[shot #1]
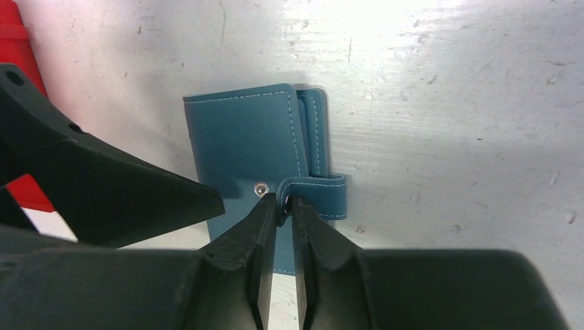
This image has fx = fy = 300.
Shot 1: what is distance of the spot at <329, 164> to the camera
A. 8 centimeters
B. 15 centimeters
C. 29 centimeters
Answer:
B
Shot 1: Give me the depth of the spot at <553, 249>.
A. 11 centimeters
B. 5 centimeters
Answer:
A
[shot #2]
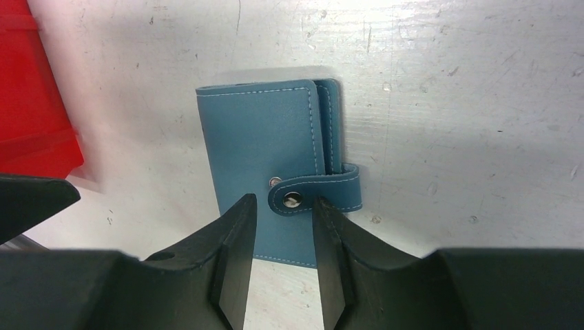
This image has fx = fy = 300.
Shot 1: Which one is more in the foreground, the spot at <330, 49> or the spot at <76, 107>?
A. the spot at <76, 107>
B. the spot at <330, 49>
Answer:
B
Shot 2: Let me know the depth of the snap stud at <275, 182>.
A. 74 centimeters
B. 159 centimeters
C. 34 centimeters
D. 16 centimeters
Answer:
D
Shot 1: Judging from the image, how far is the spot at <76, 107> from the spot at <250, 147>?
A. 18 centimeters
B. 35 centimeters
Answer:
A
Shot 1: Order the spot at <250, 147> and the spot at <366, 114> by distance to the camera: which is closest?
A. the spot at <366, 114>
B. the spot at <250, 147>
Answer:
A
